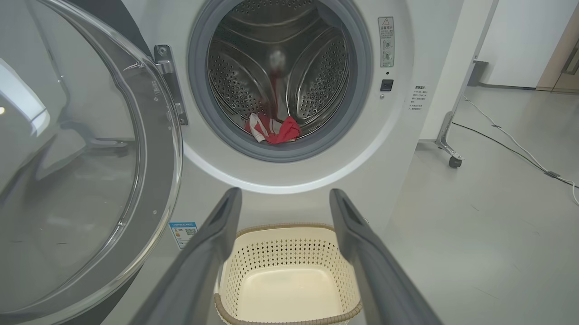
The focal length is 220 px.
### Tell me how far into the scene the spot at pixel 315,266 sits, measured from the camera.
0.582 m

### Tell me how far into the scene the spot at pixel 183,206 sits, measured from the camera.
0.506 m

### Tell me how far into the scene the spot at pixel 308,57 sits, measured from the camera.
0.673 m

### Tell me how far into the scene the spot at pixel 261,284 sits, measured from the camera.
0.551 m

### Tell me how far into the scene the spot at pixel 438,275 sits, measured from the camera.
0.589 m

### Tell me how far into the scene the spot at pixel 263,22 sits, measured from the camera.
0.602 m

